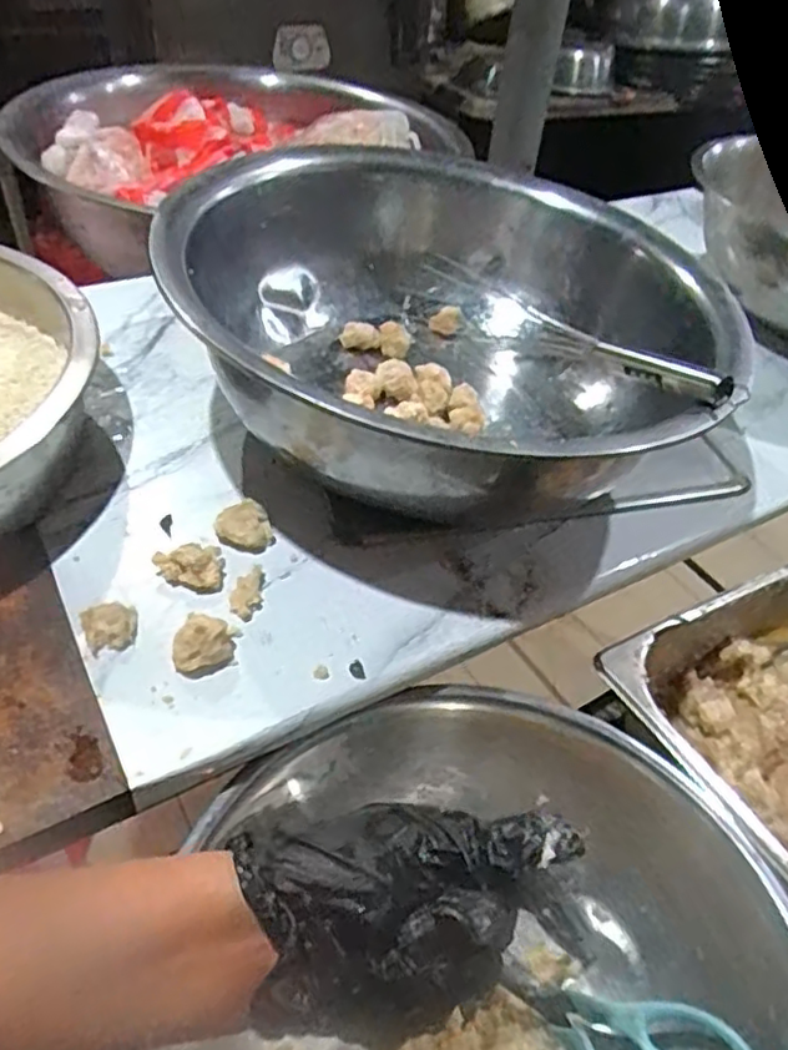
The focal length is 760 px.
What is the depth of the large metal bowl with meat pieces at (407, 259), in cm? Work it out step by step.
Edge pixels: (149, 233), (746, 401)
True size ≈ 46.4 cm
Size in the image = √((746 - 149)² + (401 - 233)²) = 620 px
Distance = focal length × true size / size in the image = 760 × 46.4 / 620 = 56.9 cm
